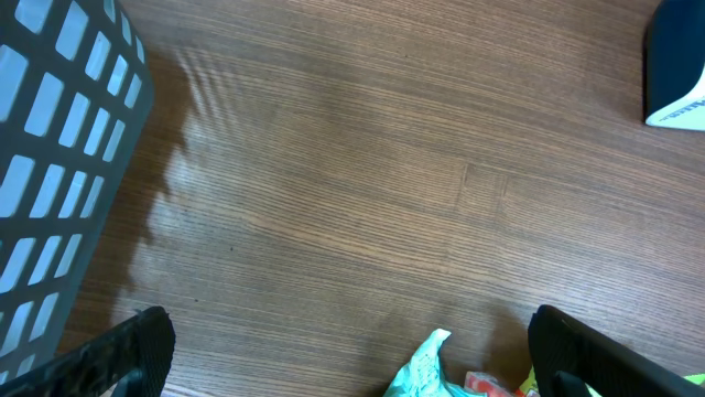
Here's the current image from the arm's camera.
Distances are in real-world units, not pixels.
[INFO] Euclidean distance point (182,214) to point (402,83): 205 millimeters.
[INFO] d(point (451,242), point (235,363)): 190 millimeters.
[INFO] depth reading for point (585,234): 307 millimeters.
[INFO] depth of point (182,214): 269 millimeters.
